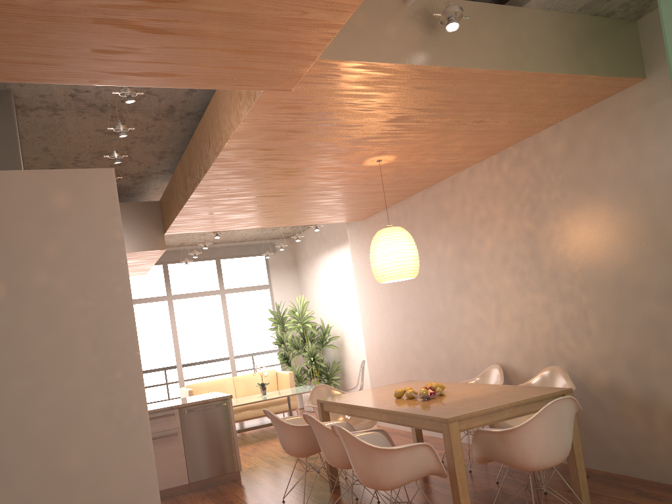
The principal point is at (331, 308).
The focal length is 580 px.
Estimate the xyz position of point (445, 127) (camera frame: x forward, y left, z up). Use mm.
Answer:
(4292, -842, 1338)

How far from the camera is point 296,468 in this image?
20.4 ft

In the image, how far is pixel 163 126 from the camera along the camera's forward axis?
5.04 meters

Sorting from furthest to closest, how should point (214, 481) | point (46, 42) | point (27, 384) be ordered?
point (214, 481) > point (27, 384) > point (46, 42)

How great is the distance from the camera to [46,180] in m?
2.39

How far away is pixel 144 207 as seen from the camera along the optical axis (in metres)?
6.64

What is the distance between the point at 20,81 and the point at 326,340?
27.7ft

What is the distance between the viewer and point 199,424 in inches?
235

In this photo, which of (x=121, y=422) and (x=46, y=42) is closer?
(x=46, y=42)

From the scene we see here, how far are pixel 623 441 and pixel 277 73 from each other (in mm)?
3692

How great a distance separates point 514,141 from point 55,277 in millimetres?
3949

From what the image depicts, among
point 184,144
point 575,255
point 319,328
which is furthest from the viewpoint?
point 319,328

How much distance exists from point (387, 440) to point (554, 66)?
2633mm

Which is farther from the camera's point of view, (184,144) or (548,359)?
(184,144)

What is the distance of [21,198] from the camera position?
2.34 m

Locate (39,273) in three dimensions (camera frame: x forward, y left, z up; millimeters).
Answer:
(2348, 1187, 142)

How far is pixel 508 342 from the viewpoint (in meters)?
5.44

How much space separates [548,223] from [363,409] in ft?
7.15

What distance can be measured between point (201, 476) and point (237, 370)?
550 centimetres

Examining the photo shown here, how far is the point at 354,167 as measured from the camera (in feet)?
16.4

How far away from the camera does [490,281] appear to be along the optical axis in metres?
5.56

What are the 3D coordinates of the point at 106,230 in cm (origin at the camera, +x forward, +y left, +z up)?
(247, 96, 33)
